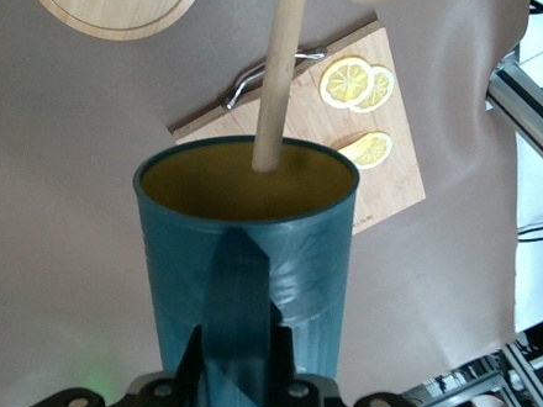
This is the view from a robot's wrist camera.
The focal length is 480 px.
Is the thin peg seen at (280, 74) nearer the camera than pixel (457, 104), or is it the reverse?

The thin peg seen at (280, 74).

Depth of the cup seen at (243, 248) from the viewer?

0.138 m.

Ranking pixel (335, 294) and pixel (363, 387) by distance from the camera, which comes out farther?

Pixel (363, 387).

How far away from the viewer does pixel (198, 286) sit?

0.150 m.

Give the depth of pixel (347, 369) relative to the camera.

1.244 m.

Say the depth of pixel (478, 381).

2.062 m.

